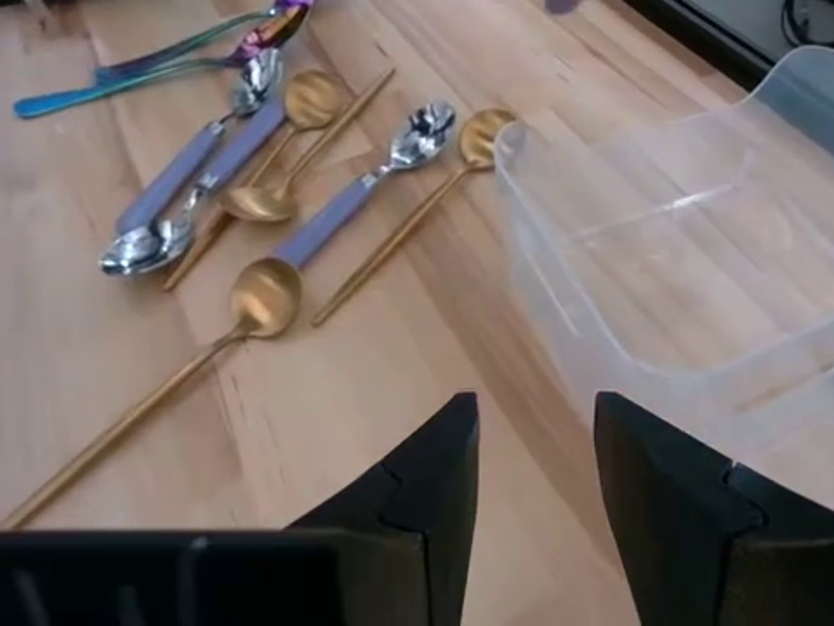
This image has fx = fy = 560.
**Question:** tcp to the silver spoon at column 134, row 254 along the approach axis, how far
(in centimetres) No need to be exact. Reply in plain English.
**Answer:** Estimated 18 cm.

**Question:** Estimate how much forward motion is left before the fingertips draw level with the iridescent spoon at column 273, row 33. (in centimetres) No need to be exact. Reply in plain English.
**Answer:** Around 35 cm to go.

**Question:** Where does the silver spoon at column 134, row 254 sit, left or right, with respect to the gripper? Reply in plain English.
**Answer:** Left for the silver spoon at column 134, row 254.

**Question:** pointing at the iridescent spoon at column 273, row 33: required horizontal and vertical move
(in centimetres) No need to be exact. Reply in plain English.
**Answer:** Needs 17 cm to the left and 10 cm up to point at the iridescent spoon at column 273, row 33.

